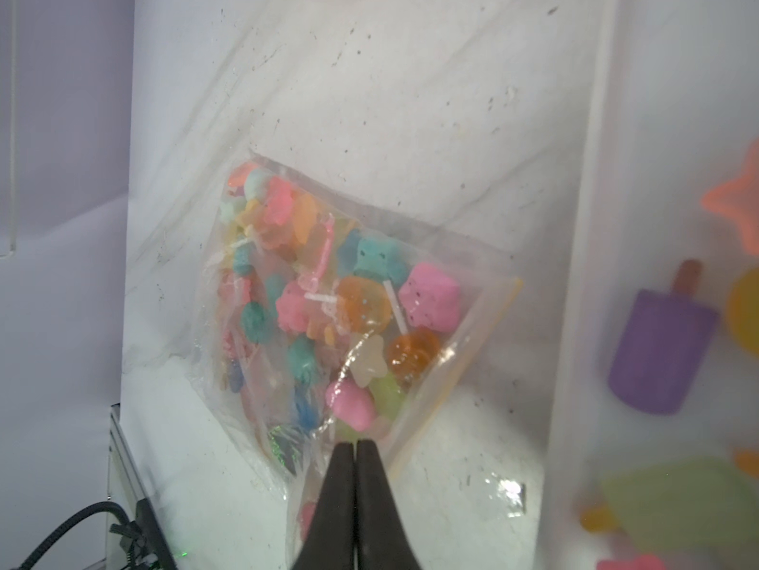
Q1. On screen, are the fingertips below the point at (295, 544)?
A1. no

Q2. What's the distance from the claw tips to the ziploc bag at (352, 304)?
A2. 59 millimeters

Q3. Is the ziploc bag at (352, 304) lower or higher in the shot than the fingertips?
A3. higher

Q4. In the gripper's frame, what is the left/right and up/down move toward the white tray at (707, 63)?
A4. right 80 millimeters, then up 95 millimeters

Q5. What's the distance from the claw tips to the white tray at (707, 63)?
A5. 127 millimeters

